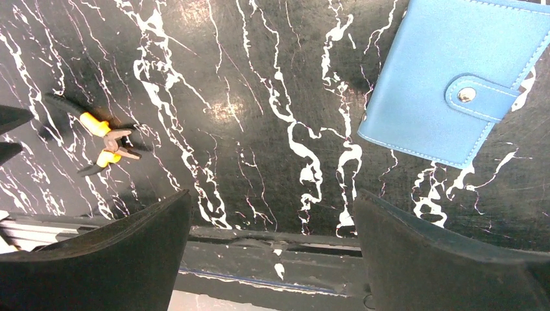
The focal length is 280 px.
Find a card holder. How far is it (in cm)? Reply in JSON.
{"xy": [468, 45], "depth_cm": 16.5}
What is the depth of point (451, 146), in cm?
19.5
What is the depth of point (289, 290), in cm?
37.0
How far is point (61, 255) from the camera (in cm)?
6.2
